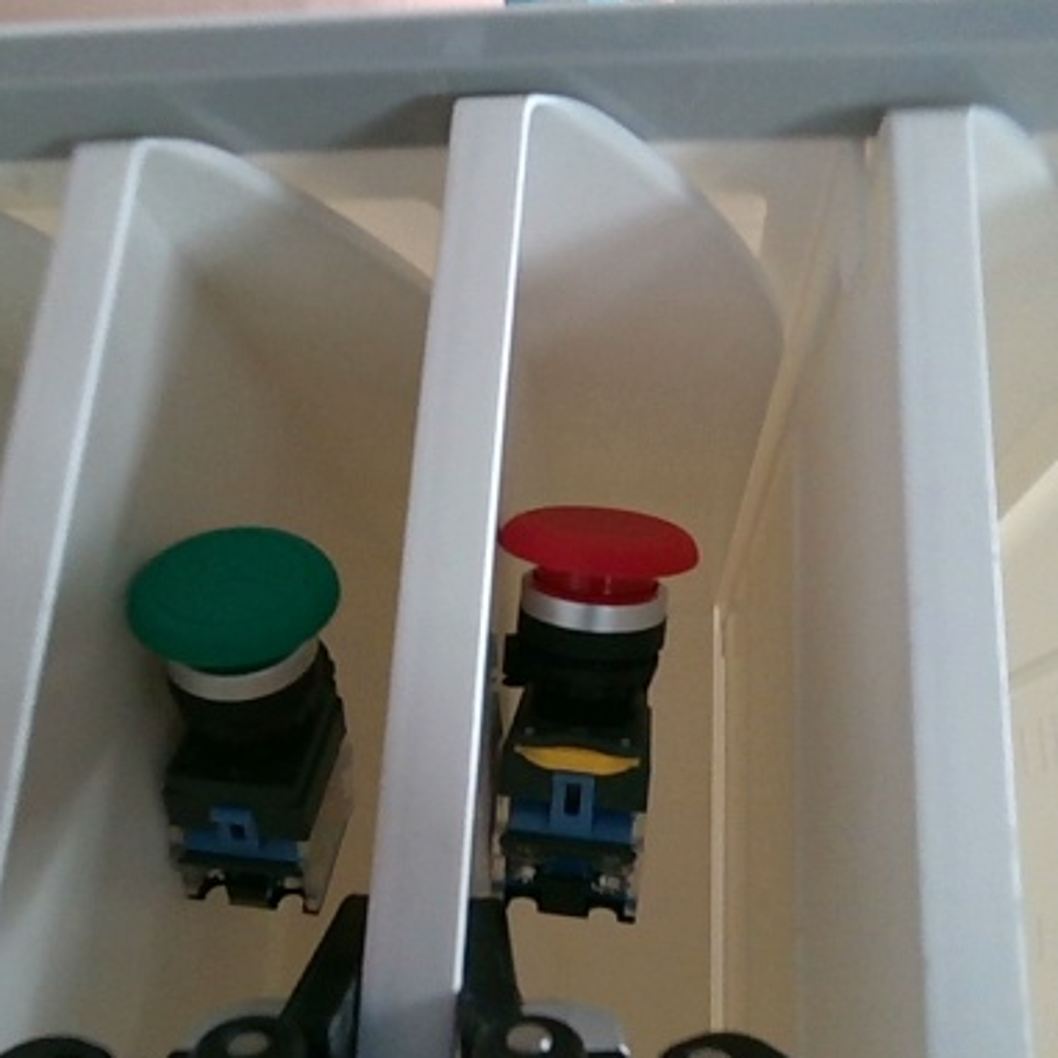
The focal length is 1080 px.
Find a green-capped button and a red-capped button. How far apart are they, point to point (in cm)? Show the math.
Green-capped button: at (231, 601), depth ≈ 19.6 cm
Red-capped button: at (601, 553), depth ≈ 20.1 cm
Offset across the image ≈ 6.8 cm
Depth offset = 20.1 - 19.6 = 0.5 cm
Straight-line distance = √(offset across the image² + depth offset²) = √(6.8² + 0.5²) = 6.8 cm
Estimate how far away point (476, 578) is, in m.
0.150
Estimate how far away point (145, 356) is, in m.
0.185
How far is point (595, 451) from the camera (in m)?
0.253
